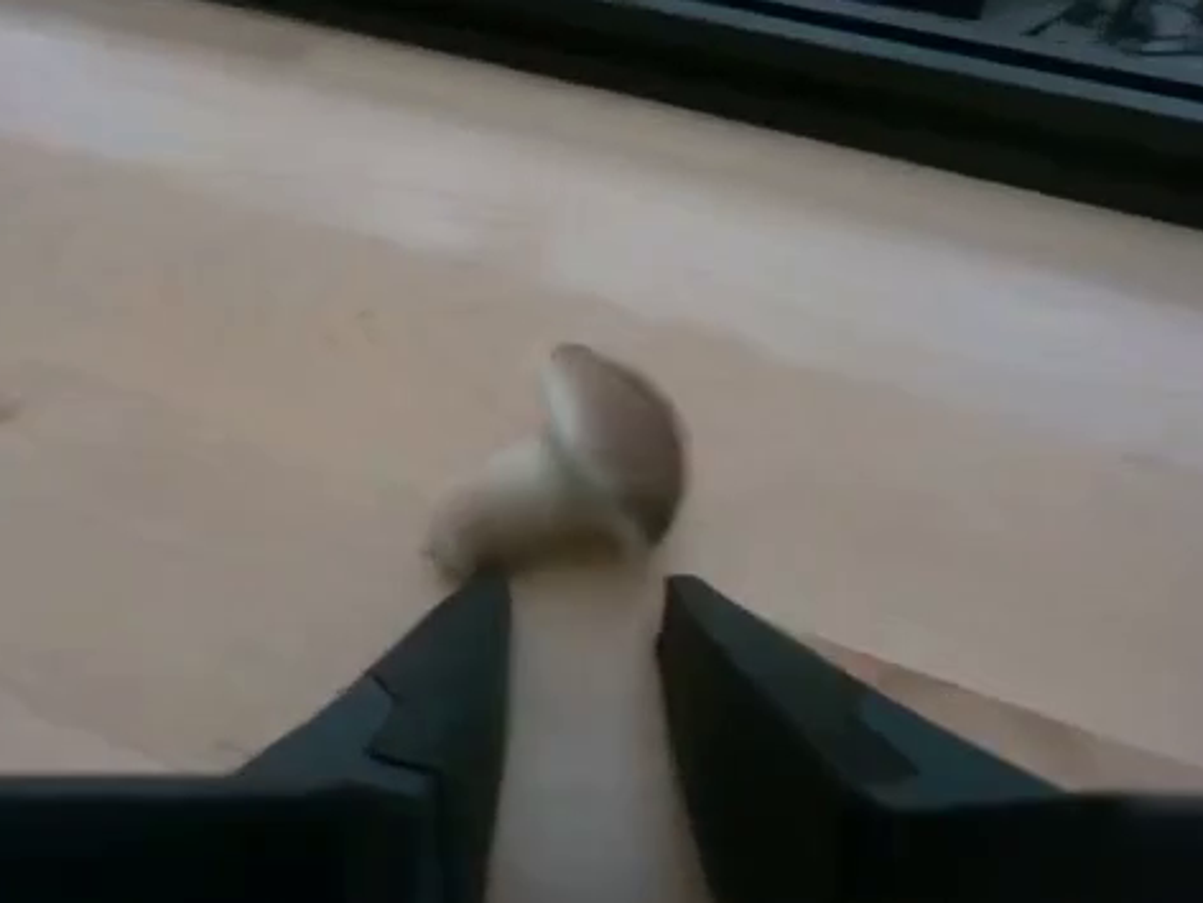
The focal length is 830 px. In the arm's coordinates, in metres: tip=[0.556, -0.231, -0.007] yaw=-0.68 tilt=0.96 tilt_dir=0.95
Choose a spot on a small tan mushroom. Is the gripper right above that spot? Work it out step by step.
Small tan mushroom: at (572, 473)
Where the gripper would land: (596, 607)
Gap right in the image: about -0.003 m
Gap up in the image: about 0.015 m
Image right, in the arm's axes = (cos(yaw), sin(yaw)) = (cos(-0.68), sin(-0.68)) = (0.778, -0.629)
Image up, in the arm's axes = (-sin(yaw), cos(yaw)) = (0.629, 0.778)
Move = gap right * image right + gap up * image up = -0.003 * (0.778, -0.629) + 0.015 * (0.629, 0.778) = (0.007, 0.014) m
Goal = tip + move = (0.556, -0.231) + (0.007, 0.014) = (0.563, -0.217) m
Distance to move = sqrt(0.007^2 + 0.014^2) = 0.016 m
Lined up (within 0.02 m)? 0.016 < 0.02, so yes
